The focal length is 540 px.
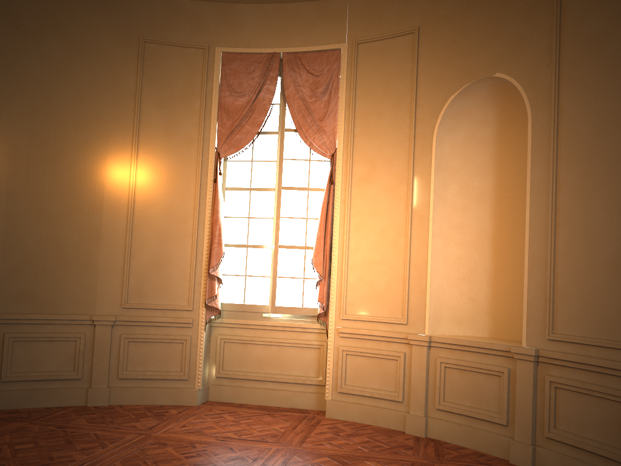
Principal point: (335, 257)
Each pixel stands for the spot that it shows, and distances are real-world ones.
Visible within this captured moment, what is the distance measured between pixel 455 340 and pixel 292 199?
7.43 feet

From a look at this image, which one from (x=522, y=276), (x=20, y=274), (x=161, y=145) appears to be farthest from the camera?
(x=161, y=145)

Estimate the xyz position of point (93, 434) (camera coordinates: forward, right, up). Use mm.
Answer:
(4358, -1963, -1428)

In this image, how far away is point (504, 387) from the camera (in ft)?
13.9

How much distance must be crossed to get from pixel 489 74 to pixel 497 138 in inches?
24.8

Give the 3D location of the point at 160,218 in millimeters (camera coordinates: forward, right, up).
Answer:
(5577, -1814, 412)

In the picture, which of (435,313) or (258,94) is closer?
(435,313)

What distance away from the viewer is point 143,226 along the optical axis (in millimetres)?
5540

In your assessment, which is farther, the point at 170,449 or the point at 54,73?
the point at 54,73

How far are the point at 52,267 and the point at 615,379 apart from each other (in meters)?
4.95

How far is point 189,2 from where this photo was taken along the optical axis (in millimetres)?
5726

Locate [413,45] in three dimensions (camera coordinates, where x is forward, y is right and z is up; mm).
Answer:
(5137, 750, 2030)

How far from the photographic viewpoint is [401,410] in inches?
195

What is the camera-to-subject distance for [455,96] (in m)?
4.84

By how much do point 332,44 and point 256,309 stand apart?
9.42 feet

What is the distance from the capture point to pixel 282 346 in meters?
5.69

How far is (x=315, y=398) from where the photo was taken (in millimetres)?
5568

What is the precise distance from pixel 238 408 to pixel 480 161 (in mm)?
3418

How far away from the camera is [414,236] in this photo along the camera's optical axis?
499cm

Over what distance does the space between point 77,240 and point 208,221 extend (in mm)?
1285

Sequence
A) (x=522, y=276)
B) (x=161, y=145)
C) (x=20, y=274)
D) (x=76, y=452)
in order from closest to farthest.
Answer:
(x=76, y=452), (x=522, y=276), (x=20, y=274), (x=161, y=145)

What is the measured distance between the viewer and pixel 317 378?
5591 mm

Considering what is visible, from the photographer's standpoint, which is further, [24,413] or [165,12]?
[165,12]
